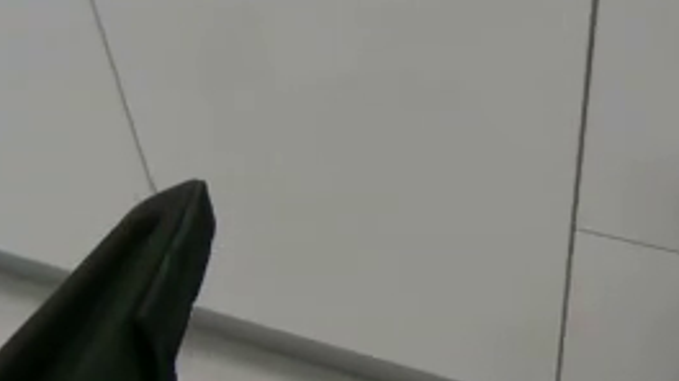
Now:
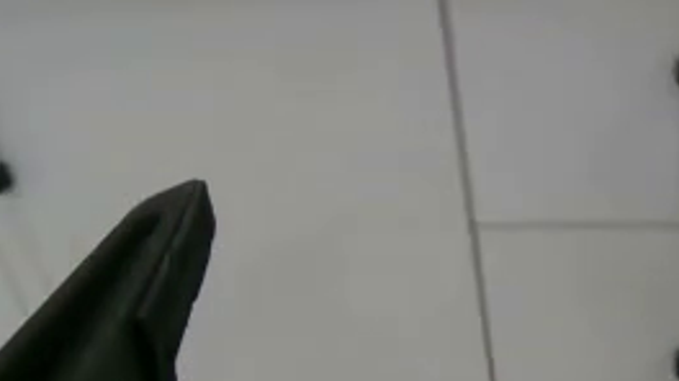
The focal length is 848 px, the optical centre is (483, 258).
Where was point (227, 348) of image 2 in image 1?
[295, 55]
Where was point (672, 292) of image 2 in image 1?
out of view
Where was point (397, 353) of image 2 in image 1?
[480, 90]
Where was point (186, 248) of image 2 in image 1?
on the gripper
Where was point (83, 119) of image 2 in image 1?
out of view
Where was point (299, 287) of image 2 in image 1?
out of view
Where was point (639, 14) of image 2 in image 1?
out of view
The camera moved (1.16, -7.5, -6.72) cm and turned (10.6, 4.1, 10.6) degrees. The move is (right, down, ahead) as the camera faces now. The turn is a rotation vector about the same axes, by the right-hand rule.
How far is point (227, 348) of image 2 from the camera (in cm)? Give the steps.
Match in image 1: (295, 55)
Lens distortion: small
With the camera's turn undone = (295, 55) rotated by (-10.6, -4.1, -10.6) degrees = (216, 256)
Parallax in y = 256 − 348 = -92 px
Pixels from centre = 256 − 258 = -2 px
Depth = (focal length × move down − pixels from centre × move ahead) ÷ parallax = (848 × (-7.5) − (-2) × (-6.72)) ÷ (-92) = (-6360 − 13.44) ÷ (-92) = -6373.44 ÷ (-92) = 69.3 cm
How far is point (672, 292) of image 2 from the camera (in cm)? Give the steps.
Match in image 1: out of view, so can't triangulate
Depth by eye ≈ 58.4 cm
